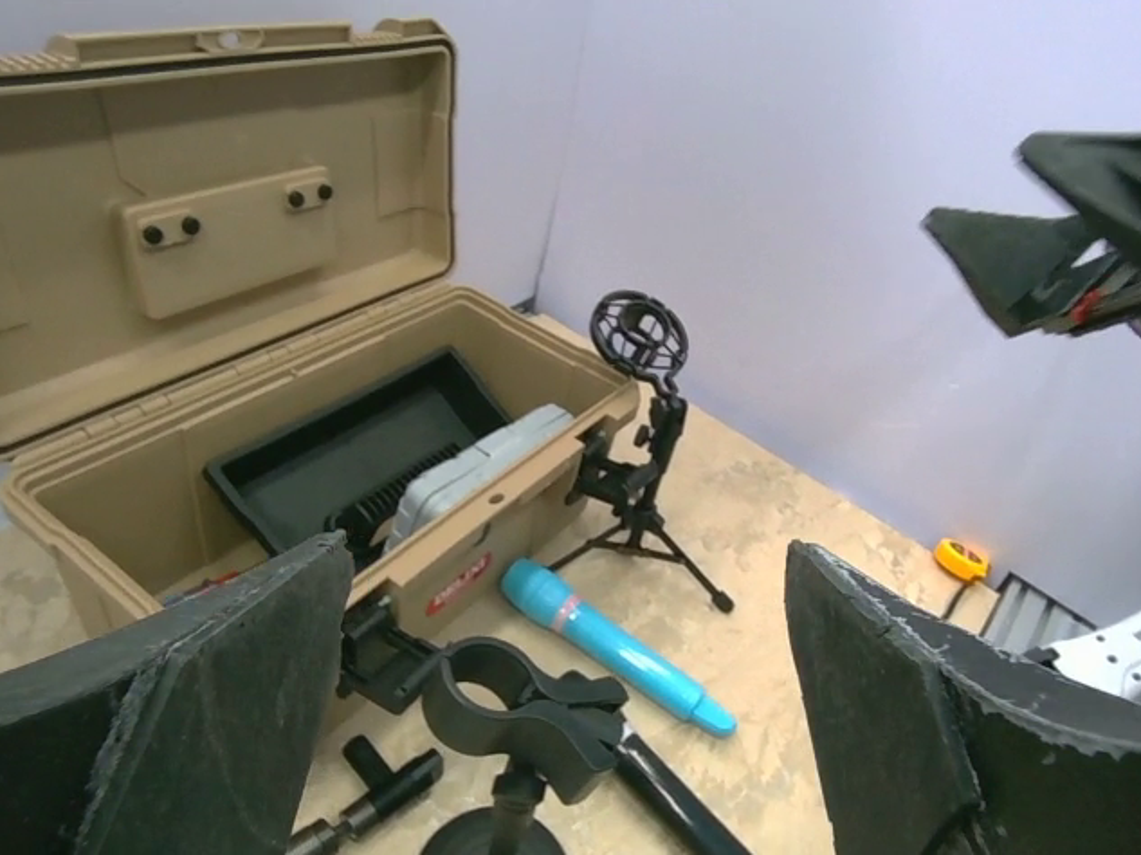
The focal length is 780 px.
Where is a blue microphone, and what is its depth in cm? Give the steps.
Location: (613, 644)
Edge pixels: (507, 569), (726, 736)
Span in pixels = √((726 - 507)² + (736 - 569)²) = 275 px
True span ≈ 23.4 cm
Depth = focal length · true span / span in pixels = 780 · 23.4 / 275 = 66.4 cm
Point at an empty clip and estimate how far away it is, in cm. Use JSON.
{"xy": [520, 709], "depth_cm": 36.6}
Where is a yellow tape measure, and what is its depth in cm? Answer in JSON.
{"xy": [959, 558], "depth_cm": 86.2}
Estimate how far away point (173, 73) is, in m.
0.490
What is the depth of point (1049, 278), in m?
0.411
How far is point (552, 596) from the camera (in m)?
0.679
